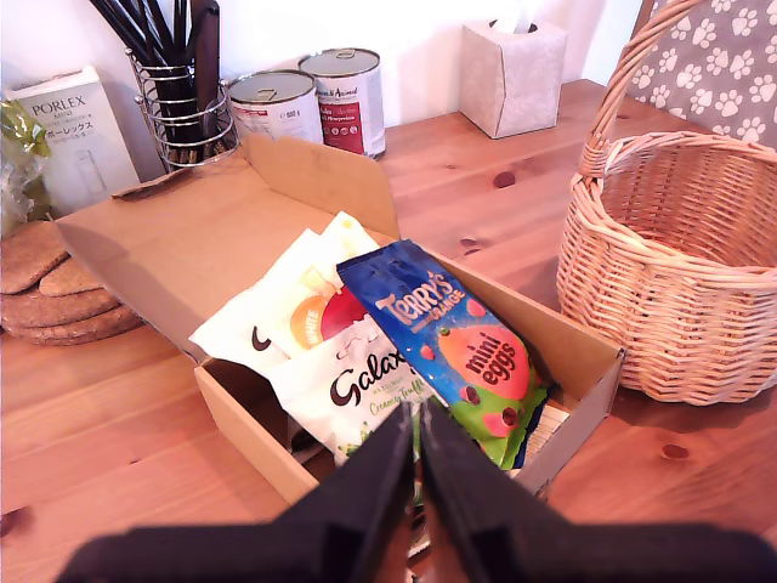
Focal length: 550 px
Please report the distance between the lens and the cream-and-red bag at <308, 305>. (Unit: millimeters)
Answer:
375 millimeters from the camera.
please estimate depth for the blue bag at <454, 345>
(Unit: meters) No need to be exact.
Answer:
I'd estimate 0.36 meters.
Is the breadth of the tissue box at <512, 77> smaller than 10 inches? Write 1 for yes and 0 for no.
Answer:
1
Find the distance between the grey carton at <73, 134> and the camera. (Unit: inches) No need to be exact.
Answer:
Maybe 22 inches.
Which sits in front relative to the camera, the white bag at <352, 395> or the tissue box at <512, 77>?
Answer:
That would be the white bag.
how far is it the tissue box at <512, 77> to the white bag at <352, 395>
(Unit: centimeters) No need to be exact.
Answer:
The distance is about 53 centimeters.
